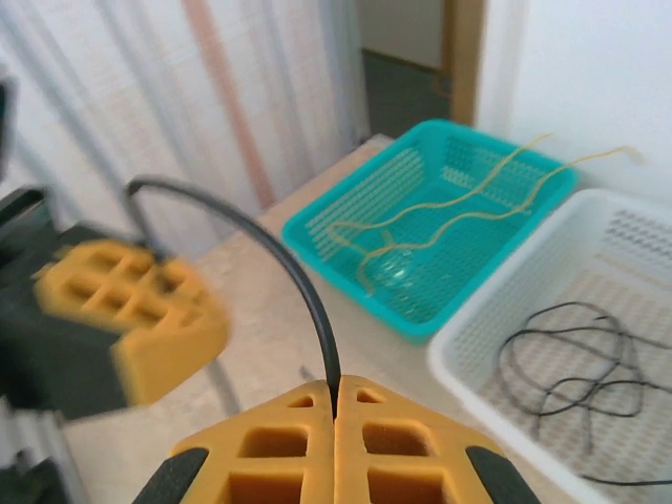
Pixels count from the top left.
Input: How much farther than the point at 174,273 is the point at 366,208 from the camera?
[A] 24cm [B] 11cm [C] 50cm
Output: [C]
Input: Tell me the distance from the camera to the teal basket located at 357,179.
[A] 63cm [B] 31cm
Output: [A]
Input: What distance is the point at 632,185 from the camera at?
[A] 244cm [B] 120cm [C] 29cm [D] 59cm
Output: [D]
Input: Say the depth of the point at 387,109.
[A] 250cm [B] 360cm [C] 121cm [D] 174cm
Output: [A]
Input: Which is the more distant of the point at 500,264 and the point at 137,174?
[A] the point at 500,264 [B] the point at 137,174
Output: [B]
